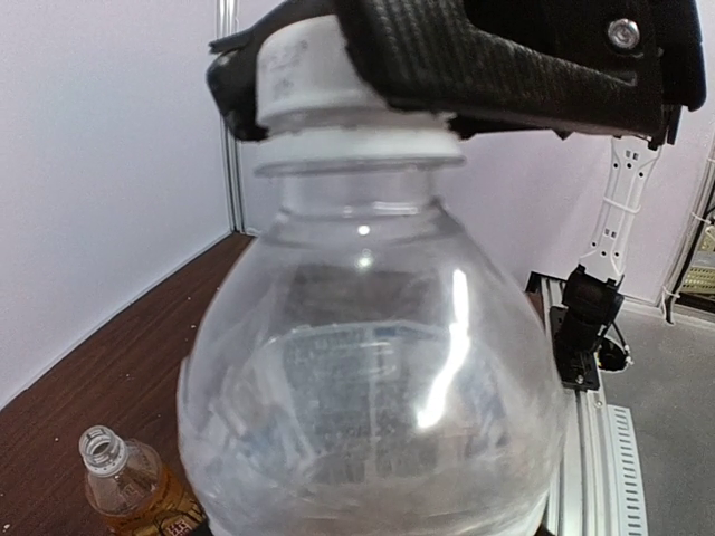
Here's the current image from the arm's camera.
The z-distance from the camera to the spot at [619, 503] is 30.3 cm.
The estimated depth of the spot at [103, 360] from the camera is 47.1 cm.
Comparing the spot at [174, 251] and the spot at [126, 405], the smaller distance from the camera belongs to the spot at [126, 405].
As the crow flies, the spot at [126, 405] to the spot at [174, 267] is 38.0 cm.
